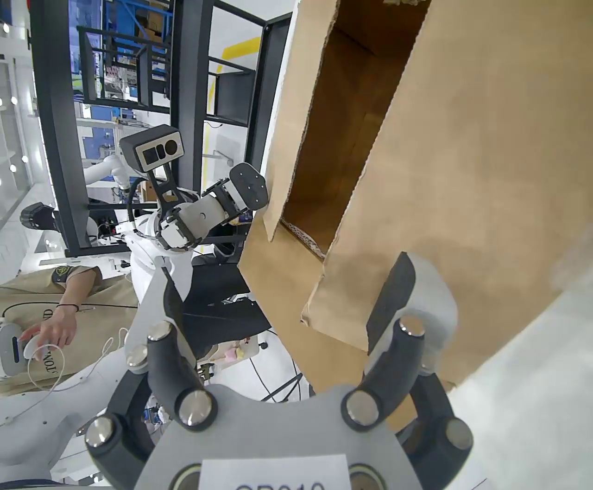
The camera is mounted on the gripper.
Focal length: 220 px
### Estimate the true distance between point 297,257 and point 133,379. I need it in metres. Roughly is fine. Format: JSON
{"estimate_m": 0.21}

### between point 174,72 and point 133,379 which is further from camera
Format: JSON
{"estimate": "point 174,72"}

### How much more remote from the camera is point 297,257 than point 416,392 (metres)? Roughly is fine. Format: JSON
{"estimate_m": 0.19}

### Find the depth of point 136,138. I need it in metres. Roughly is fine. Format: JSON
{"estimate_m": 0.25}

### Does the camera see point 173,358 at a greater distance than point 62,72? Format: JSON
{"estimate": false}

